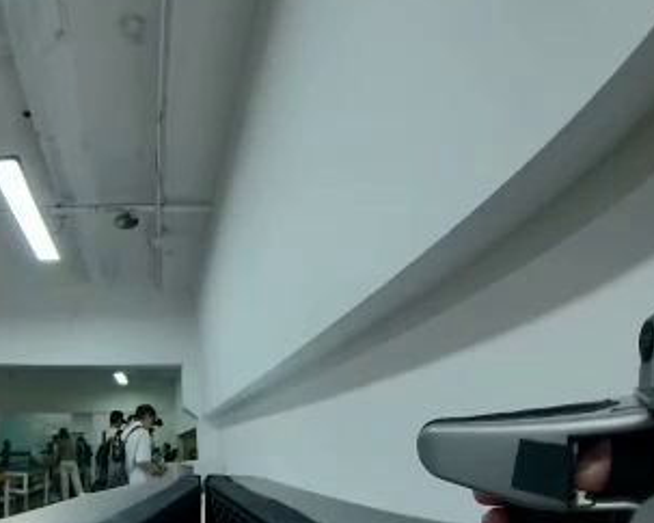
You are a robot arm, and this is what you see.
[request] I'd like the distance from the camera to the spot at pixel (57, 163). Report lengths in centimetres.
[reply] 179.4
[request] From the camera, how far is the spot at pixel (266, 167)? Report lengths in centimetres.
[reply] 147.9
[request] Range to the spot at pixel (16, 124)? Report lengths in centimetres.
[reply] 159.5
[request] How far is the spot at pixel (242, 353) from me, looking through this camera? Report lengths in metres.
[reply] 1.710
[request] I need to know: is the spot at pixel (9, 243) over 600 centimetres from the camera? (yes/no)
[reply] no
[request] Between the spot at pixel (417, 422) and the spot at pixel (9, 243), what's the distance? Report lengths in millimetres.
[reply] 3936
